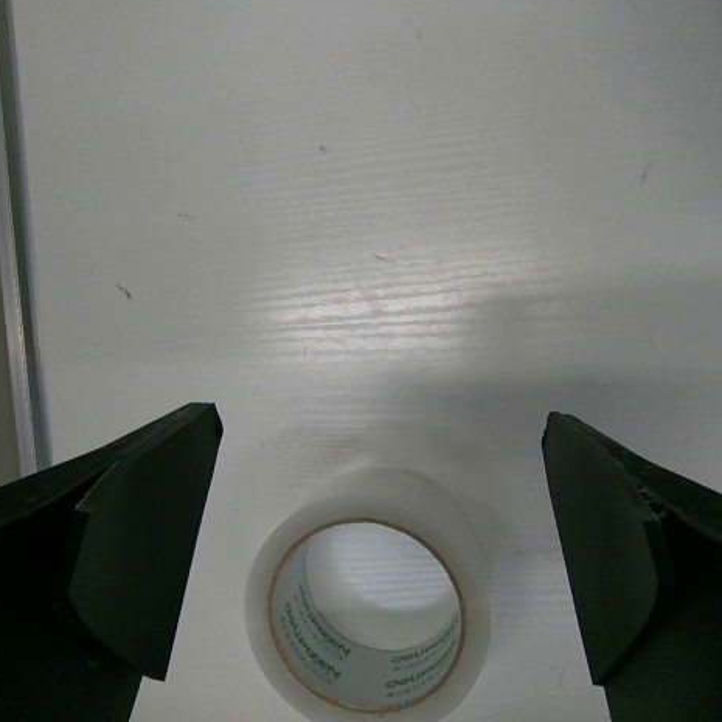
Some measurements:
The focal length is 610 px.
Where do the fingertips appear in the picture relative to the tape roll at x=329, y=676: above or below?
Above

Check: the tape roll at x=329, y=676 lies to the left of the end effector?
Yes

